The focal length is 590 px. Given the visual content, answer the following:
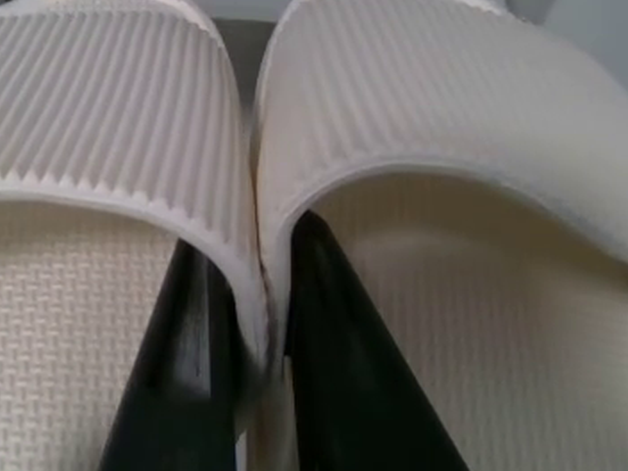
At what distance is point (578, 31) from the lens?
24.9cm

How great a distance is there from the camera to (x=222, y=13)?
0.329 metres

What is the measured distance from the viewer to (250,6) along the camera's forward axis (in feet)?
1.082

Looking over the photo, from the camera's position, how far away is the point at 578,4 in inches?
9.41
